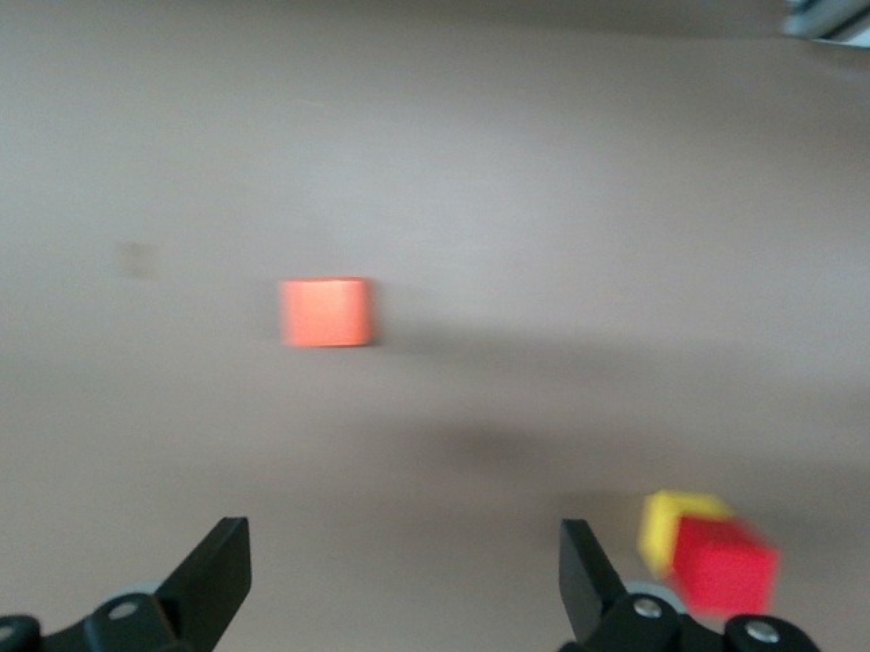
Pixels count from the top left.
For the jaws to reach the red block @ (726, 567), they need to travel 0.20 m to the right, 0.11 m down and 0.17 m forward.
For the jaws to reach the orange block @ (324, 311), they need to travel 0.08 m to the left, 0.06 m up and 0.23 m forward.
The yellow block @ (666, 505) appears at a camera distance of 0.42 m.
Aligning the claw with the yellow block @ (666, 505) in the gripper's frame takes 0.19 m to the right and 0.10 m down.
